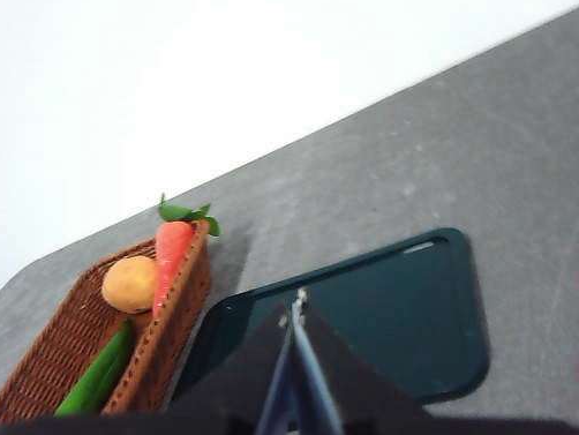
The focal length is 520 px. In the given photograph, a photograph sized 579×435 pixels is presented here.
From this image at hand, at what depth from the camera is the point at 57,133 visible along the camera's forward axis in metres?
0.81

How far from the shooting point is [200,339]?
0.50 m

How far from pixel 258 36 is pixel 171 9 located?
4.76 inches

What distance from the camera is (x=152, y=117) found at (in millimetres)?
776

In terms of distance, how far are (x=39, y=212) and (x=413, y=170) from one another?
2.180ft

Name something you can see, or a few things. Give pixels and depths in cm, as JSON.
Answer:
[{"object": "dark tray", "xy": [399, 319], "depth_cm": 38.1}]

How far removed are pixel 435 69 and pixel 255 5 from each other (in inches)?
9.78

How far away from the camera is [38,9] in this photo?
0.71m

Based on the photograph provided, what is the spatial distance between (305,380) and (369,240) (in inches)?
15.02

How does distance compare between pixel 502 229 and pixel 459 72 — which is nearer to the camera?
pixel 502 229

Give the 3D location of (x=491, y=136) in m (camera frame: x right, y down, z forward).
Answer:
(0.196, -0.078, 0.504)

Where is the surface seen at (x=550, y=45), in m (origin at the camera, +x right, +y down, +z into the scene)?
(0.297, -0.196, 0.592)

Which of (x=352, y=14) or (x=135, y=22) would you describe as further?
(x=135, y=22)

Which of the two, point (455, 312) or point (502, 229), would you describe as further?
point (502, 229)

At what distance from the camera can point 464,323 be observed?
0.35 m

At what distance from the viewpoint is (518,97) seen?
53.7 centimetres

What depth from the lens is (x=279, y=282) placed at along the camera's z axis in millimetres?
500

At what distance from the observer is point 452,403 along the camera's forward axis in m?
0.31
